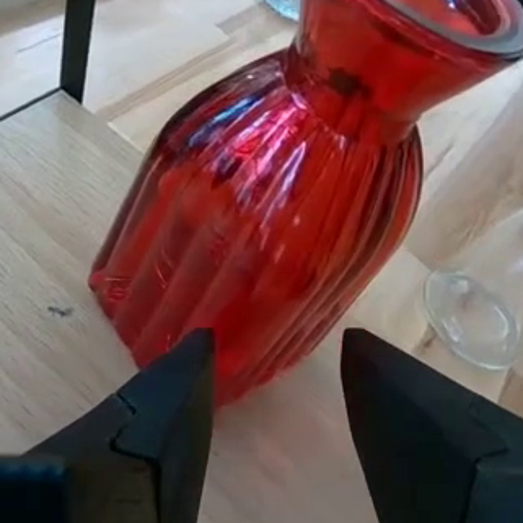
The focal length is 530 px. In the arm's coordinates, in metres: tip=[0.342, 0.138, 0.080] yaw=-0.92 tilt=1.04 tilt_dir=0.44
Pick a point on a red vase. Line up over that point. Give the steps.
Red vase: at (269, 209)
Spot straight below the gripper: (220, 426)
Gap right in the image ≈ -0.011 m, ignoring height (the point only appears right of the landing spot because of the viewpoint)
Gap up in the image ≈ 0.021 m
Image right, in the arm's axes = (cos(yaw), sin(yaw)) = (cos(-0.92), sin(-0.92)) = (0.606, -0.796)
Image up, in the arm's axes = (-sin(yaw), cos(yaw)) = (0.796, 0.606)
Move = gap right · image right + gap up · image up = -0.011 · (0.606, -0.796) + 0.021 · (0.796, 0.606) = (0.010, 0.021) m
Target = tip + move = (0.342, 0.138) + (0.010, 0.021) = (0.352, 0.159) m
Length of the move = √(0.010² + 0.021²) = 0.023 m
Lined up already (within 0.02 m)? 0.023 ≥ 0.02, so no
